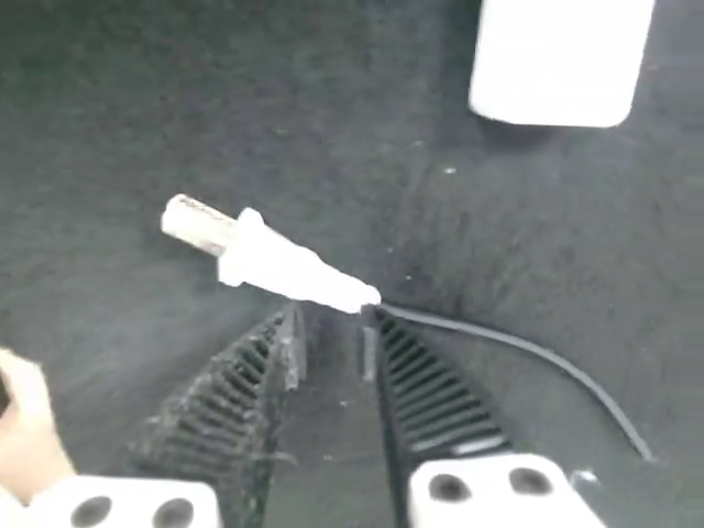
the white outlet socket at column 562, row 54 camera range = 4.1 inches
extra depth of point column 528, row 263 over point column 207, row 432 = 2.3 inches
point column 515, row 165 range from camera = 5.2 inches
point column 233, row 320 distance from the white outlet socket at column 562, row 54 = 3.8 inches
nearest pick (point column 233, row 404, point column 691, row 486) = point column 233, row 404
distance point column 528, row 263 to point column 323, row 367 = 2.6 inches
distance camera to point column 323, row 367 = 5.5 inches
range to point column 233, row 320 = 5.1 inches
